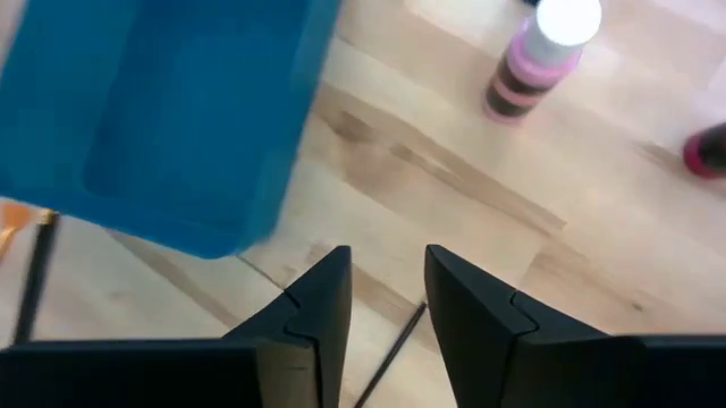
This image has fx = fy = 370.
From where this photo was taken, how far away is the spot at (x=712, y=294)?
(a) 9 in
(b) 6 in
(c) 14 in
a

What distance is the spot at (x=241, y=160) from the camera at?
(a) 23 in
(b) 11 in
b

Work out how far the spot at (x=565, y=379) is from the camera's viewpoint.
2 in.

Quick one: depth of the spot at (x=30, y=102)?
(a) 20 in
(b) 10 in
b

Based on this photo, what's the distance between the spot at (x=241, y=160) and the spot at (x=231, y=269)?
(a) 3 in
(b) 15 in
(c) 1 in
(d) 7 in
a

Give the depth of the spot at (x=244, y=316) relative to the camera.
(a) 10 in
(b) 22 in
a

